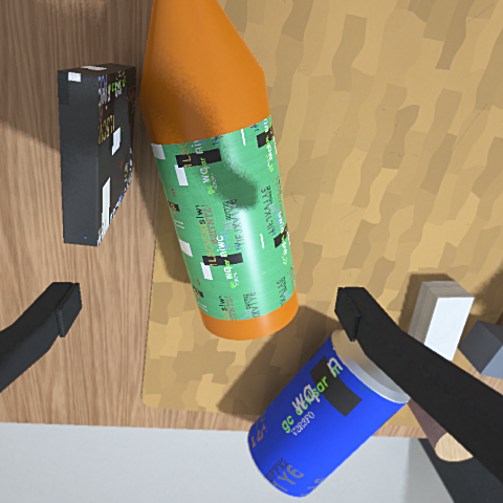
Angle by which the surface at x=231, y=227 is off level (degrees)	0
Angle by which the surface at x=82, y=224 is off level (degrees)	0
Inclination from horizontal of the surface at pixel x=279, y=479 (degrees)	26
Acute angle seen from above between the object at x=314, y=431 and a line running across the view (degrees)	57
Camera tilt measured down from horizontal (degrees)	62
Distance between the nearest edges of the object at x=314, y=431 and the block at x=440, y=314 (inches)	0.7
